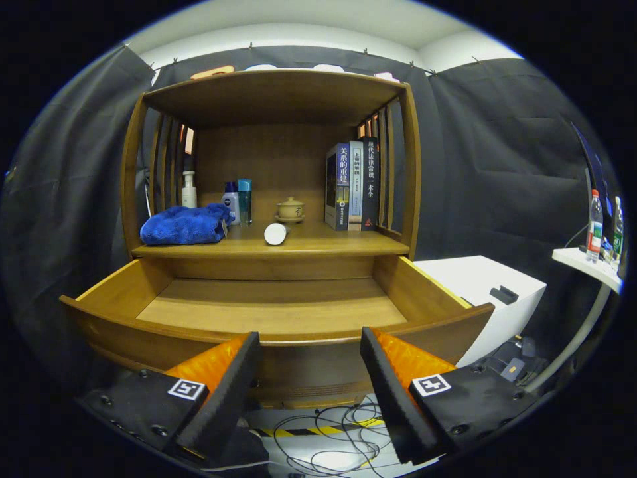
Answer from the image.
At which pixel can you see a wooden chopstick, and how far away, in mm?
I can't find the wooden chopstick in this picture.
At which pixel can you see any countertop, and how far away, in mm?
(x=332, y=247), 387 mm
Where in the image do you see a white cylinder, and how far from the camera (in mm)?
(x=276, y=233), 376 mm
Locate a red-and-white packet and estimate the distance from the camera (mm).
No red-and-white packet in view, so I can't say.
